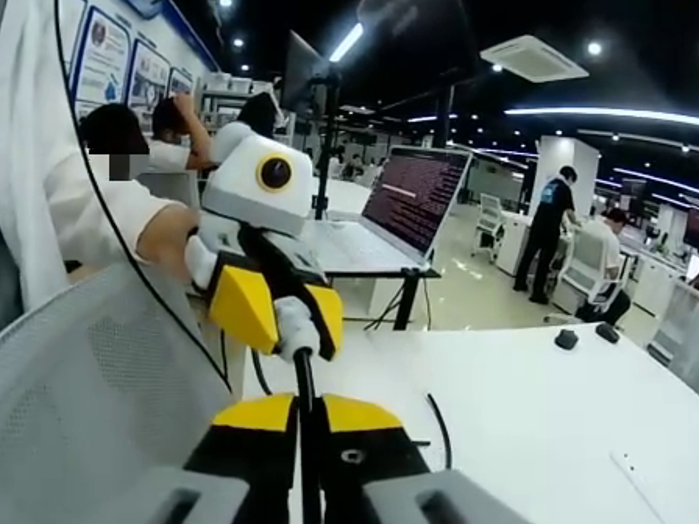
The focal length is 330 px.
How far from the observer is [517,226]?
4.095 meters

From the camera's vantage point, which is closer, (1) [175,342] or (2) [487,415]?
(1) [175,342]

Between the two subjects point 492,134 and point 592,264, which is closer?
point 592,264

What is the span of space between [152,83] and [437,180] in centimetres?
303.0

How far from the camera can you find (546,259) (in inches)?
130.36

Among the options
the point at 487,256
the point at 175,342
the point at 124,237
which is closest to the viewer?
the point at 124,237

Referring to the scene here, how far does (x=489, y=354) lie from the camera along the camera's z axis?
0.661 meters

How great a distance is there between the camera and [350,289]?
2.384 meters

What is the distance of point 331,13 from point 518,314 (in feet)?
13.186

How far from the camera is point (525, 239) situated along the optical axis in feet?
12.903

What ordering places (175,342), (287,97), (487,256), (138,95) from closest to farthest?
(175,342) < (287,97) < (138,95) < (487,256)

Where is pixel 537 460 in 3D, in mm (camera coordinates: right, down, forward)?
(290, 295, 368)

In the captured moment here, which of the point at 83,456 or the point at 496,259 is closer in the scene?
the point at 83,456

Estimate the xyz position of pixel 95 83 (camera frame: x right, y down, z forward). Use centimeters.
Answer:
(-165.8, -120.4, 147.2)

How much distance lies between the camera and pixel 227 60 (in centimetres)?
433.2

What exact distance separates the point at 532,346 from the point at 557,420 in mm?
284

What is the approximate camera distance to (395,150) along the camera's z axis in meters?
0.878

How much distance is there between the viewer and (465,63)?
440 millimetres

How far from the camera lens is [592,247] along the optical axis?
235.0cm

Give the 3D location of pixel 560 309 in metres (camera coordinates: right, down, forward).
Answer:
(2.454, 0.556, 3.218)

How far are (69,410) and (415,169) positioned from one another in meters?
0.782

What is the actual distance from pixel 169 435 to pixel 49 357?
0.146m

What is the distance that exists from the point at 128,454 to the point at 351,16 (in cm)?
436.6
